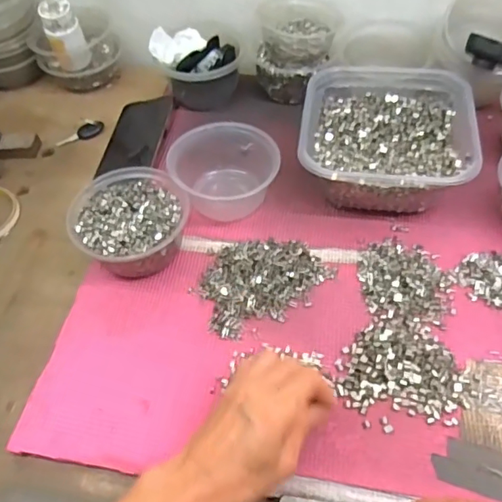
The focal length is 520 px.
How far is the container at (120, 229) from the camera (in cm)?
52.7
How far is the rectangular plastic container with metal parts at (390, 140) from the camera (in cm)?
56.8
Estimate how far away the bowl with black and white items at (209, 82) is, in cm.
68.3
